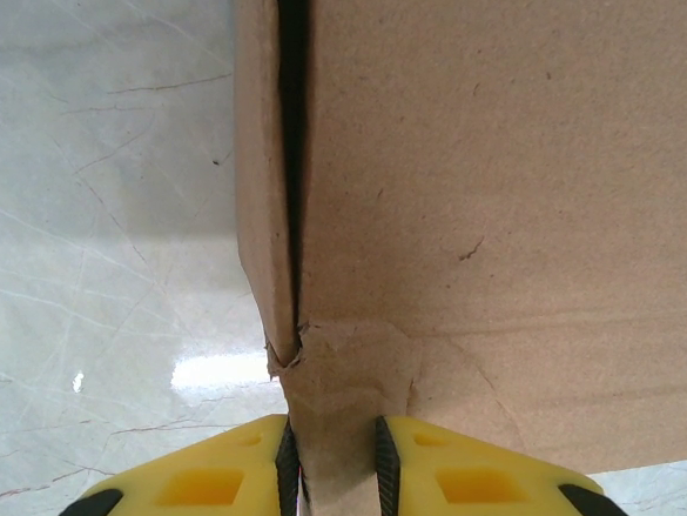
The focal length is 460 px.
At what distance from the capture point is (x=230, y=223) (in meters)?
0.124

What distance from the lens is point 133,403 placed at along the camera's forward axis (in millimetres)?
134

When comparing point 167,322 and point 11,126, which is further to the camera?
point 167,322

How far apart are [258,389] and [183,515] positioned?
8.4 centimetres

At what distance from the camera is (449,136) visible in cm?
11.0

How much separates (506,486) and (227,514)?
0.041 m

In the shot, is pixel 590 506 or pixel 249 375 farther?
pixel 249 375

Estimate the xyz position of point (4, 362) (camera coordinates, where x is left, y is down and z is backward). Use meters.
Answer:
(0.091, 0.028, -0.121)

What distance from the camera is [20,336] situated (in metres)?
0.120

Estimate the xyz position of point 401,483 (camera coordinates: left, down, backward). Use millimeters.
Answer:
(-9, 36, -73)

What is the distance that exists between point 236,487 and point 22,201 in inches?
3.43

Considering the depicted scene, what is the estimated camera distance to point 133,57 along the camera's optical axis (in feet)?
0.344

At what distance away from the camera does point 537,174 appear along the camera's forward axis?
4.78 inches

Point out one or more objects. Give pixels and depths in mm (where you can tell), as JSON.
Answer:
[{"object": "box", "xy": [493, 193], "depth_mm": 118}, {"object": "upright side wall", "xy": [260, 158]}]

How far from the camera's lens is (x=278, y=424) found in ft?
0.283

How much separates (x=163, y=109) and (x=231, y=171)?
0.021 m

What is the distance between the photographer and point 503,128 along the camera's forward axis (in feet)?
0.377

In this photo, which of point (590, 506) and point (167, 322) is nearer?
point (590, 506)
